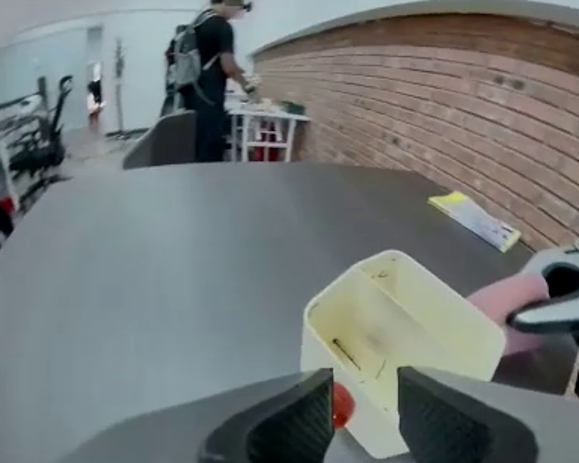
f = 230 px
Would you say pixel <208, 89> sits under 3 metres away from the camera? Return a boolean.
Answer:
true
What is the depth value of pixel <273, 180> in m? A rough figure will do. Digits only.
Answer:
0.58
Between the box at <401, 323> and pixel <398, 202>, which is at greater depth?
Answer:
pixel <398, 202>
